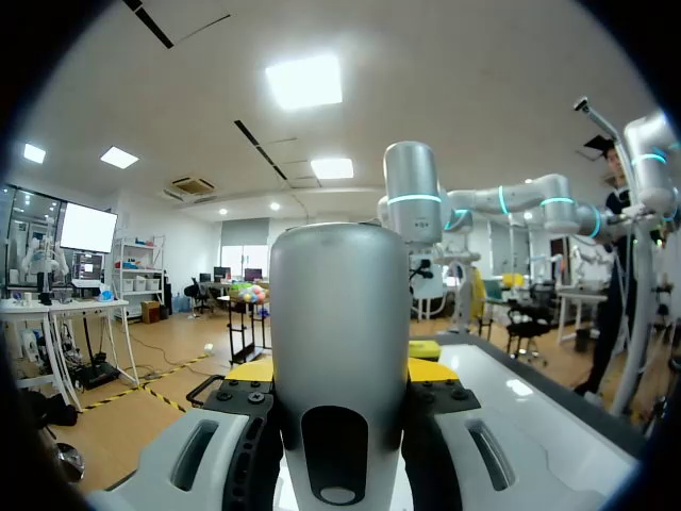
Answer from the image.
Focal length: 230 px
Tell me the distance from the viewpoint to the surface at x=314, y=355. (in centimetres) Roughly is fine.
~7 cm.

Figure out whether the surface at x=306, y=375 or the surface at x=230, y=185 is nearer the camera.
The surface at x=306, y=375.

Looking at this photo, what's the depth of the surface at x=249, y=256, in centimetres? Roughly is fine.
~517 cm.

Please give distance of the surface at x=487, y=148 from the surface at x=314, y=355. (in centimetres) Roughly is fine.
~329 cm.

In three-dimensional space, how far apart are the surface at x=316, y=405 and the surface at x=230, y=185, in centimetres? Roughly is fine.
~443 cm.

How much depth separates the surface at x=316, y=405 from the surface at x=487, y=148, in centimetres? Roughly is fine.
~220 cm.

